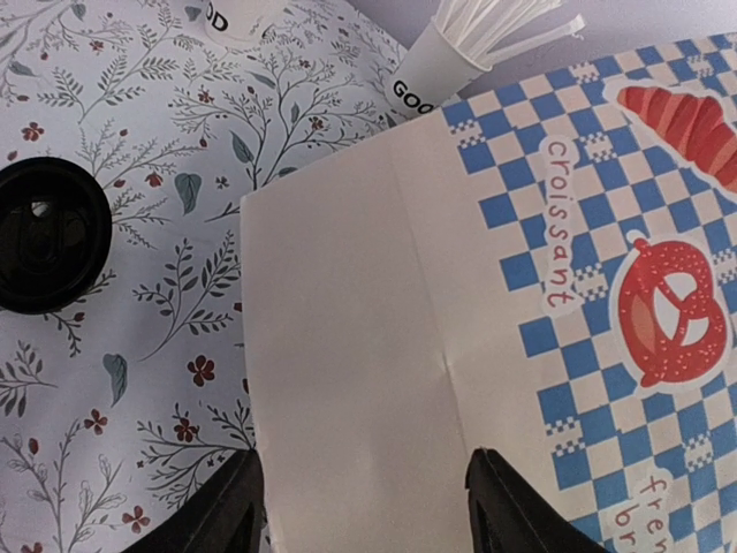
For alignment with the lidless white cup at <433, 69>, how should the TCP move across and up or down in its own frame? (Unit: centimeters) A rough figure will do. Move the gripper 7 cm to the right and 12 cm up.
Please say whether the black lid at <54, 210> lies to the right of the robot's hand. No.
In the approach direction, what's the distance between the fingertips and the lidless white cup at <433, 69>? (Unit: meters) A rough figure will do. About 0.37 m, forward only.
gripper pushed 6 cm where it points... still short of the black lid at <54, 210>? Yes.
